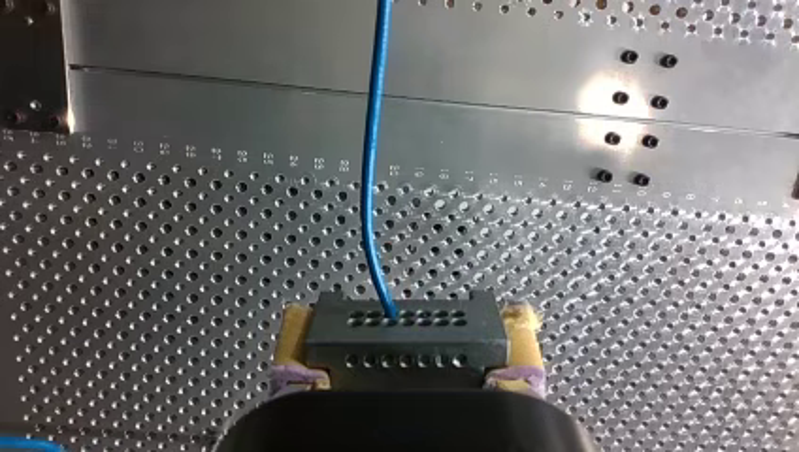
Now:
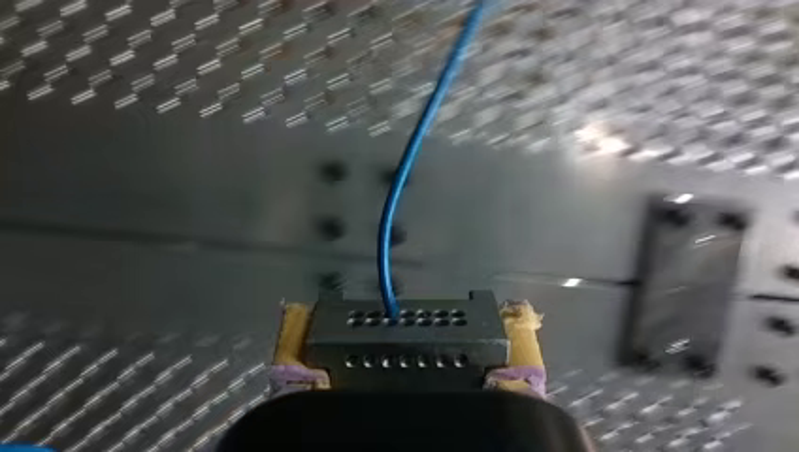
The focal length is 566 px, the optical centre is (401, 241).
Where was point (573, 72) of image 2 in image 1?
out of view
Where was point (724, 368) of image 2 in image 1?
out of view
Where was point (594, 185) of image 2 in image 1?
out of view
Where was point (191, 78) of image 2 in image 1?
out of view
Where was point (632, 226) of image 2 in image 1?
out of view
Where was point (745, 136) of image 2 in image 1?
out of view
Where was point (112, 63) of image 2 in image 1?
out of view
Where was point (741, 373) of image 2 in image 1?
out of view
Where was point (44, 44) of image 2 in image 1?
out of view
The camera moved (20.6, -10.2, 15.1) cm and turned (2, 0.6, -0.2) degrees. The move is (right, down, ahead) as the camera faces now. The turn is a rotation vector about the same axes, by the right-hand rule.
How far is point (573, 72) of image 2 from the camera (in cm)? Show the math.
Match in image 1: out of view, so can't triangulate
Estimated depth ~ 27.9 cm
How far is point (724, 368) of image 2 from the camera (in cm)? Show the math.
Match in image 1: out of view, so can't triangulate
Estimated depth ~ 32.4 cm
